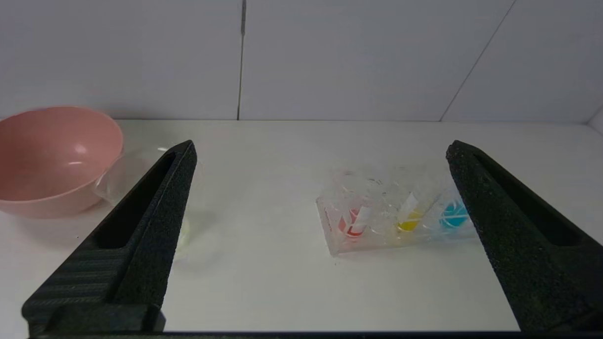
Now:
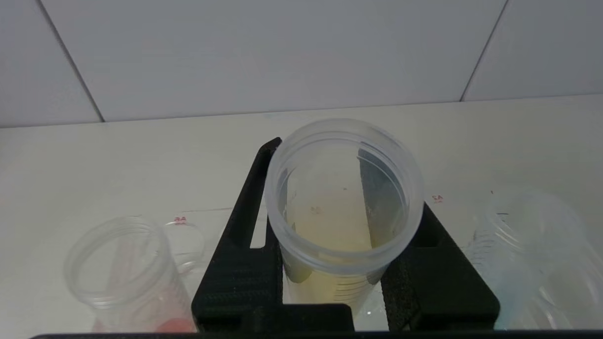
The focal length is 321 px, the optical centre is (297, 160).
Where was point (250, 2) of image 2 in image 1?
[338, 61]
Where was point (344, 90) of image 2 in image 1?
[372, 108]
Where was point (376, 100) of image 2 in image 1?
[388, 115]
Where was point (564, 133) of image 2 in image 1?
[485, 138]
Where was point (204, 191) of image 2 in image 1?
[305, 162]
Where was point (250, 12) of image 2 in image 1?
[337, 66]
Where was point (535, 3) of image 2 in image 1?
[473, 71]
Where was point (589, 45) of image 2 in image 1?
[497, 92]
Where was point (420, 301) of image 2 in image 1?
on the gripper
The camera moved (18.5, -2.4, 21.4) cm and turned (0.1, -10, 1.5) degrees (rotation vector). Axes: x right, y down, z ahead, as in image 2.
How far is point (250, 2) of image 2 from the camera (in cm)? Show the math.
Same point in image 1: (338, 61)
Lens distortion: small
With the camera's turn undone = (338, 61) rotated by (-0.1, 10, -1.5) degrees = (394, 56)
Parallax in x = 394 - 250 = 144 px
Pixels from centre = 394 - 297 = 97 px
Depth = (focal length × move right - pixels from centre × move ahead) / parallax = (321 × 18.5 - 97 × 21.4) / 144 = (5938.5 - 2075.8) / 144 = 3862.7 / 144 = 26.8 cm
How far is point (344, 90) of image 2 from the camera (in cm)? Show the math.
Same point in image 1: (372, 108)
Lens distortion: small
With the camera's turn undone = (372, 108) rotated by (-0.1, 10, -1.5) degrees = (433, 103)
Parallax in x = 433 - 344 = 89 px
Pixels from centre = 433 - 297 = 136 px
Depth = (focal length × move right - pixels from centre × move ahead) / parallax = (321 × 18.5 - 136 × 21.4) / 89 = (5938.5 - 2910.4) / 89 = 3028.1 / 89 = 34.0 cm
